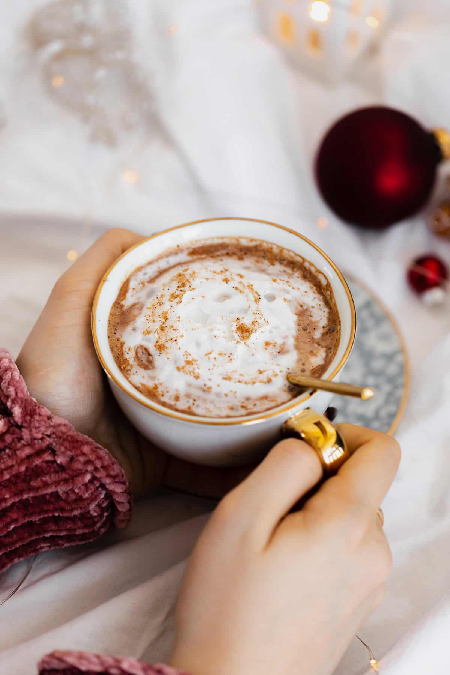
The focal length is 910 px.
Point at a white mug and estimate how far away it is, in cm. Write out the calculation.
Position in the image: (199, 428)
Edge pixels: (187, 459), (254, 220)
Size in pixels = √((254 - 187)² + (459 - 220)²) = 248 px
Physical size ≈ 9.9 cm
Depth = focal length · physical size / size in pixels = 910 · 9.9 / 248 = 36.3 cm
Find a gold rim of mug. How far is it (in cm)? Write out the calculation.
Position in the image: (216, 419)
Edge pixels: (95, 346), (354, 324)
Size in pixels = √((354 - 95)² + (346 - 324)²) = 260 px
Physical size ≈ 9.7 cm
Depth = focal length · physical size / size in pixels = 910 · 9.7 / 260 = 34.0 cm
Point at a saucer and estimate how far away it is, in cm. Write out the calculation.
Position in the image: (374, 366)
Edge pixels: (372, 291), (377, 431)
Size in pixels = √((377 - 372)² + (431 - 291)²) = 140 px
Physical size ≈ 7.3 cm
Depth = focal length · physical size / size in pixels = 910 · 7.3 / 140 = 47.5 cm
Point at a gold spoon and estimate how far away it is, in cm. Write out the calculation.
Position in the image: (330, 386)
Edge pixels: (287, 377), (373, 394)
Size in pixels = √((373 - 287)² + (394 - 377)²) = 88 px
Physical size ≈ 3.2 cm
Depth = focal length · physical size / size in pixels = 910 · 3.2 / 88 = 33.1 cm
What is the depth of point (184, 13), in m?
0.56
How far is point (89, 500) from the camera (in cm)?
37.6
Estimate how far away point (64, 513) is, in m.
0.38
